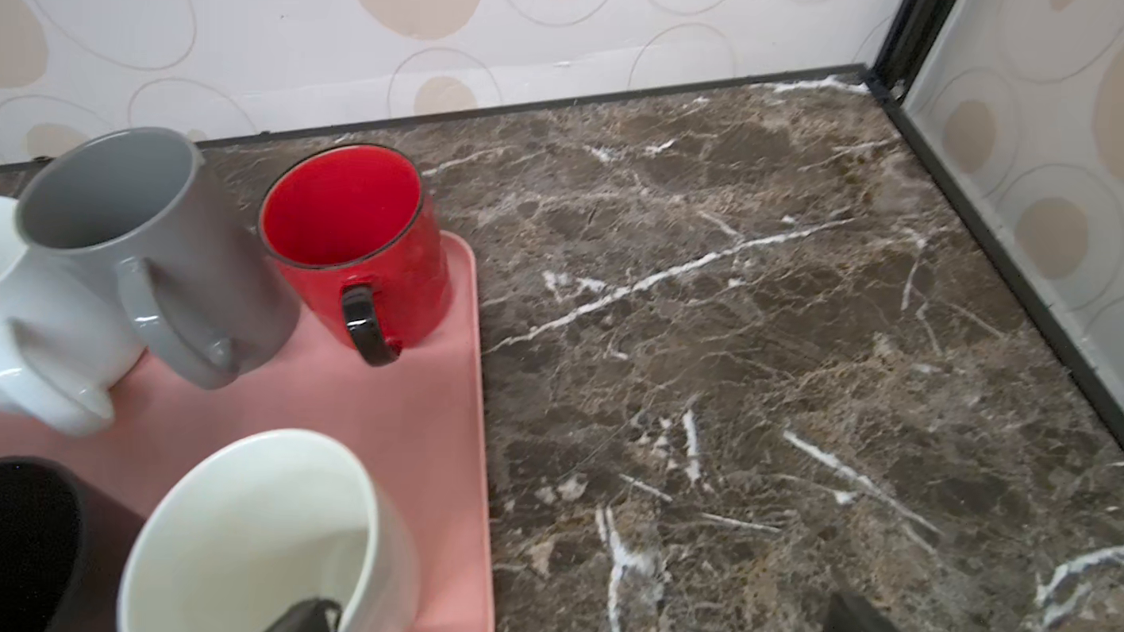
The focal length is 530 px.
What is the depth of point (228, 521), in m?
0.208
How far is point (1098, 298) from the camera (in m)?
0.366
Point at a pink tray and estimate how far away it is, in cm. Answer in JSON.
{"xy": [401, 412], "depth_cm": 31.2}
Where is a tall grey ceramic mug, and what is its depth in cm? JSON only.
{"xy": [142, 187], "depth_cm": 28.5}
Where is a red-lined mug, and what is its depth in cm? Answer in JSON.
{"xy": [348, 220], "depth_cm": 33.2}
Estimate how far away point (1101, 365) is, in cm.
36.8
